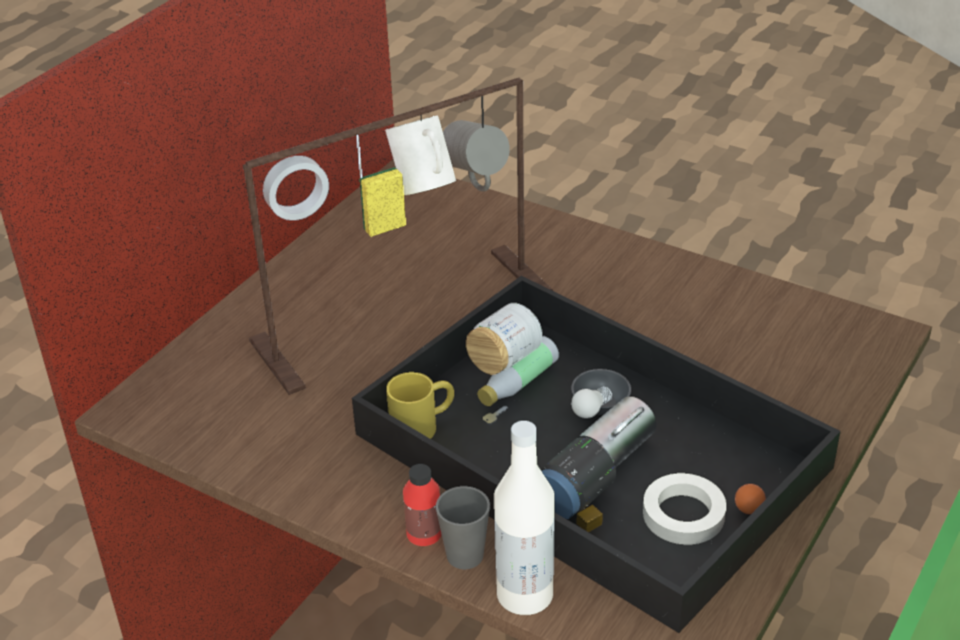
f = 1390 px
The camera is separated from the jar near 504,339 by 2.12 m.
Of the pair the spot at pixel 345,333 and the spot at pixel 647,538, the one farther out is the spot at pixel 345,333.
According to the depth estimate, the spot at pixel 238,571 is 2.74 m from the camera.
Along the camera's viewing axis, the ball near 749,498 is 1.96 m out.
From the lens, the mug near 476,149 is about 2.23 m away.
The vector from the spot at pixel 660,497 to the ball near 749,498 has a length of 0.13 m.
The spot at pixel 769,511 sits 1.91 m from the camera.
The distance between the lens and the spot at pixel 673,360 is 2.16 m.
